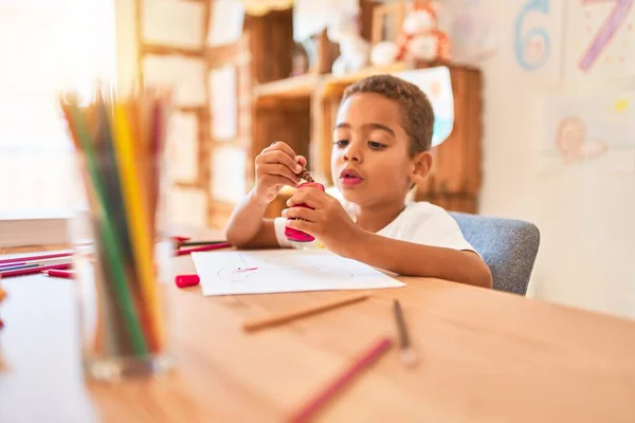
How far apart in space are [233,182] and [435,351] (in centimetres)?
276

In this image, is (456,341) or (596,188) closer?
(456,341)

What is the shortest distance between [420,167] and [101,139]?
97 centimetres

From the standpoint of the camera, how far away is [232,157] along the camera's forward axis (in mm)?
3115

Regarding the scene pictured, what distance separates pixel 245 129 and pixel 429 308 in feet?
8.27

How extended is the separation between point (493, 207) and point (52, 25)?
359 centimetres

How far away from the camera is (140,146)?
1.17 ft

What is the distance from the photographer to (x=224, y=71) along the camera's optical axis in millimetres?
3182

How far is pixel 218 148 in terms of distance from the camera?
3279 mm

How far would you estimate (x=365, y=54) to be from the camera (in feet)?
7.15

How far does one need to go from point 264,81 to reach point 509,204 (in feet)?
5.05

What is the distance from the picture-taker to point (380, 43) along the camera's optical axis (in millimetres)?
2031

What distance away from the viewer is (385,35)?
218 cm

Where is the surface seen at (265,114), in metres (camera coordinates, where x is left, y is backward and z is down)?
(0.29, -2.92, -0.53)

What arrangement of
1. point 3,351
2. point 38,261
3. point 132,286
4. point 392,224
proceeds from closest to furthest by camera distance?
point 132,286, point 3,351, point 38,261, point 392,224

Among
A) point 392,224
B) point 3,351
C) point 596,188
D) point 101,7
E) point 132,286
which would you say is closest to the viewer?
point 132,286

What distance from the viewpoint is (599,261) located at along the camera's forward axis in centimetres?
178

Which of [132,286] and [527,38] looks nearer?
[132,286]

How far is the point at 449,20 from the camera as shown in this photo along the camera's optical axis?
7.09 feet

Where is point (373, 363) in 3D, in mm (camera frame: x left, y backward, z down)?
(-41, -394, 112)

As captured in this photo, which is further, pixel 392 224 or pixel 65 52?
pixel 65 52

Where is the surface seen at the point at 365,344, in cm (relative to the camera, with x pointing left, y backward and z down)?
(-4, -43, 11)

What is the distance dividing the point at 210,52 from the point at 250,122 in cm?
80
